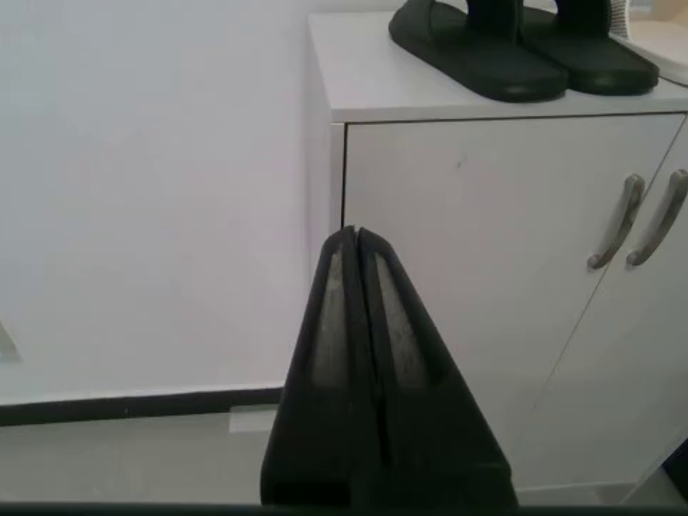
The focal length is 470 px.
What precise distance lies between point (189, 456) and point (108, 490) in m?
0.132

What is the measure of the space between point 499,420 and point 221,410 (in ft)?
1.614

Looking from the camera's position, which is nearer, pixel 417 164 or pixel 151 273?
pixel 417 164

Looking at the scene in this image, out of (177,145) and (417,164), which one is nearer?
(417,164)

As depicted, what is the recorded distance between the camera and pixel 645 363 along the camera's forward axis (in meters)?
0.474

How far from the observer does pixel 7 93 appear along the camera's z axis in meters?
0.459

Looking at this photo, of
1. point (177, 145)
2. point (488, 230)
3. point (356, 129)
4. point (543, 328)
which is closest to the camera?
point (356, 129)

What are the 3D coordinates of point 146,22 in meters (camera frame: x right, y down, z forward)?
(-0.190, -0.228, 0.442)

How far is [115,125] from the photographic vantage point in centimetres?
49.4

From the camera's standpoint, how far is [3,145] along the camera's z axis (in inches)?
19.20

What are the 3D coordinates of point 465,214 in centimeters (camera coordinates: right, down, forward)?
(8.0, -2.9, 31.8)

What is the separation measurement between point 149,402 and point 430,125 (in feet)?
2.298

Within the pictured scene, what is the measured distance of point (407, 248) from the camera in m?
0.329

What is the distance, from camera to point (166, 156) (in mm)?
521

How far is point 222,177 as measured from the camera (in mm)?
542

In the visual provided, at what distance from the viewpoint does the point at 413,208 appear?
1.006 feet

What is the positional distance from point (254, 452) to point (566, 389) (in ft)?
1.662

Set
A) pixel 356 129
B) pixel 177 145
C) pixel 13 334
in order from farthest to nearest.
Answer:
pixel 13 334, pixel 177 145, pixel 356 129

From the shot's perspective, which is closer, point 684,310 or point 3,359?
point 684,310

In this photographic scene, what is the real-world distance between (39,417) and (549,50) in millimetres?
888

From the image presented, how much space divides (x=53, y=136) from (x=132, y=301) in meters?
0.247

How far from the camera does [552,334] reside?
424 mm

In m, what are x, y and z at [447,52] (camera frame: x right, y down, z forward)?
(0.066, -0.131, 0.303)
